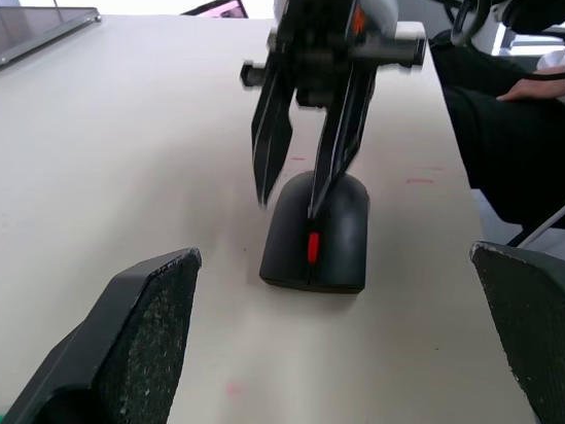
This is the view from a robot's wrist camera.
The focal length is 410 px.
Prompt: Say which is nearer to the lens: the point at x=365, y=200 or the red wheel at x=313, y=250.
[A] the red wheel at x=313, y=250
[B] the point at x=365, y=200
Response: [A] the red wheel at x=313, y=250

Prompt: How much farther into the scene does the point at x=479, y=140 lie than the point at x=415, y=65?
[A] 13.8 in
[B] 7.5 in
[C] 25.2 in
[D] 4.1 in
Response: [C] 25.2 in

Prompt: Measure the straight-line distance from the red wheel at x=313, y=250 to the point at x=468, y=32.
[A] 6.3 in
[B] 22.2 in
[C] 11.8 in
[D] 3.4 in
Response: [A] 6.3 in

Prompt: Would you say the point at x=364, y=214 is behind the point at x=133, y=382, depth-wise, from the camera's view?
[A] Yes
[B] No
Response: [A] Yes

Prompt: I need the actual distance from the point at x=364, y=214 to the point at x=133, y=382, not the on-screen one.
[A] 74.8 in
[B] 7.6 in
[C] 34.9 in
[D] 16.3 in
Response: [B] 7.6 in

